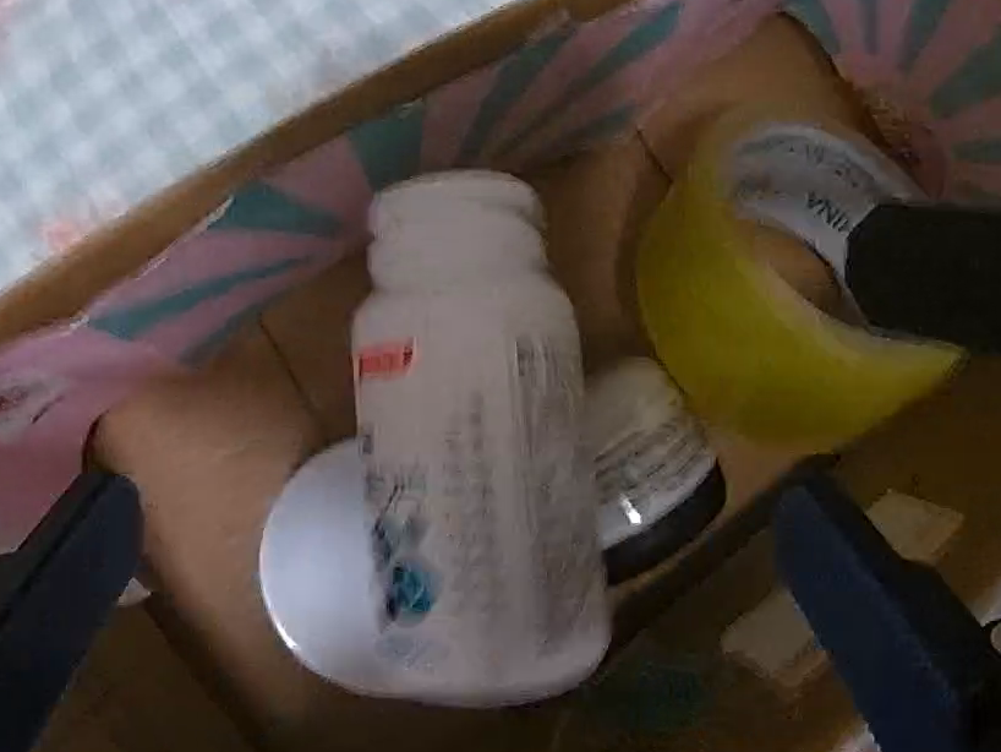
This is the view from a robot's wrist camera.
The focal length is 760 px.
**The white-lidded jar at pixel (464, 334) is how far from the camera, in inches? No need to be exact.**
about 6 in

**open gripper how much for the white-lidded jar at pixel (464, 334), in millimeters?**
about 44 mm

